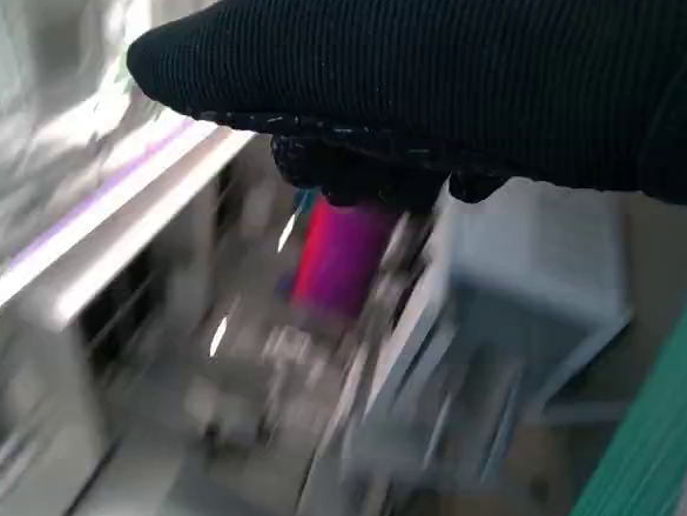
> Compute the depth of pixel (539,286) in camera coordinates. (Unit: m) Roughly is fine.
The depth is 1.3 m.
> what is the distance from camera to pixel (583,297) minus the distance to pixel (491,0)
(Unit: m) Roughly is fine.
It's 1.2 m farther away.
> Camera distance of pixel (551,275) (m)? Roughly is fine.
Around 1.3 m.
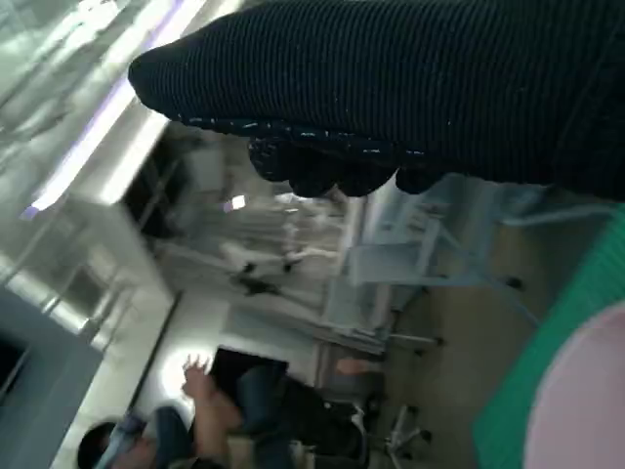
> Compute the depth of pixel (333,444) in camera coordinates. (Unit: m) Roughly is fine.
The depth is 2.4 m.
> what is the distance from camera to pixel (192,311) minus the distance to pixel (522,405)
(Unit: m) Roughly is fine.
It's 4.0 m farther away.
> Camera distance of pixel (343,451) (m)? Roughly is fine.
Around 2.4 m.
